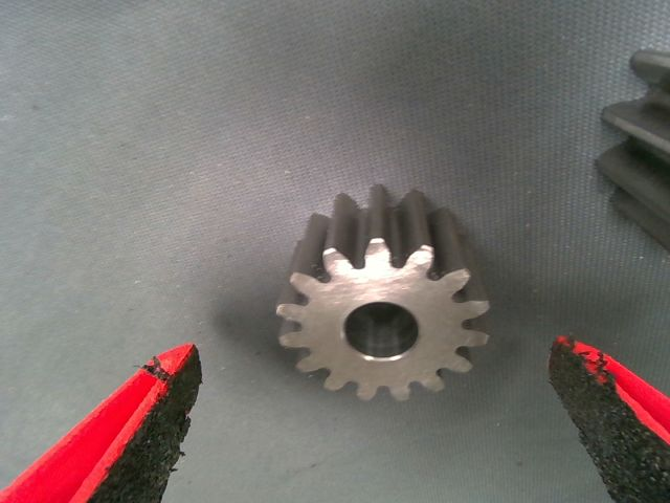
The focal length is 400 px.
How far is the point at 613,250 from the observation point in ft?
0.313

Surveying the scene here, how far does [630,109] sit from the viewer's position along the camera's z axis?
7.5cm

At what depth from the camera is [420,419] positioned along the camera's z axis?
0.437 feet

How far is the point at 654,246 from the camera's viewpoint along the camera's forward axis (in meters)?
0.094

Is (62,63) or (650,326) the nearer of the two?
(62,63)

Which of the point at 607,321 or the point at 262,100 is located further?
the point at 607,321

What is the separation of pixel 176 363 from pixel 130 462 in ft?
0.073

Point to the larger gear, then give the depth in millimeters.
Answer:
[643, 148], 75 millimeters

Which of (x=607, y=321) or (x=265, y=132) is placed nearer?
(x=265, y=132)

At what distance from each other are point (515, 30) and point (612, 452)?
80 millimetres

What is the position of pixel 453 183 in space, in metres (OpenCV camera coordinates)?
(0.025, -0.014, 0.090)

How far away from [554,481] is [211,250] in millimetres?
147

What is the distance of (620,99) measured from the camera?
0.255 feet

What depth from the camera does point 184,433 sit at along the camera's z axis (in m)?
0.087

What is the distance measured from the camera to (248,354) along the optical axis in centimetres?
12.3

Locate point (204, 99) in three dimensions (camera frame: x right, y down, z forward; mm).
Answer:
(-29, -31, 84)

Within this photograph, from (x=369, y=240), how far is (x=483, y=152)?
0.108 feet

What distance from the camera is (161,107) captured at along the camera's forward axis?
8.5 cm
